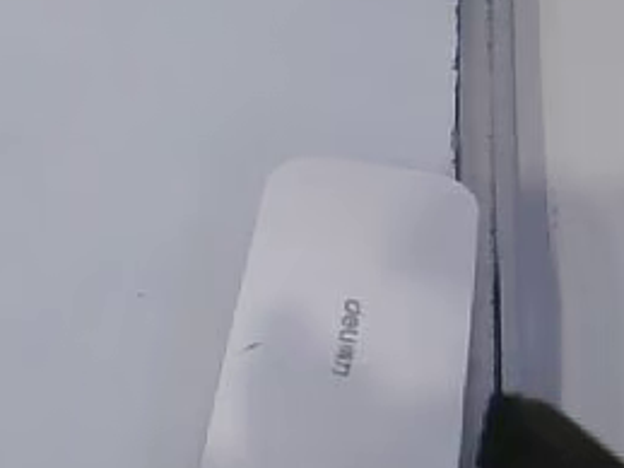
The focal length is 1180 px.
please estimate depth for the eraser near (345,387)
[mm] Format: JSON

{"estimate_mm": 308}

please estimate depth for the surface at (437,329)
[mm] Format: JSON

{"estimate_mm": 320}

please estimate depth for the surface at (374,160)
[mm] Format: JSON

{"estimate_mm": 387}

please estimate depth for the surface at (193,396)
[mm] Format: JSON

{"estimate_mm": 336}

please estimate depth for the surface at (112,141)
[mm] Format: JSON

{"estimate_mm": 390}

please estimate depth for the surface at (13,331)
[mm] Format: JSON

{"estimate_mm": 346}

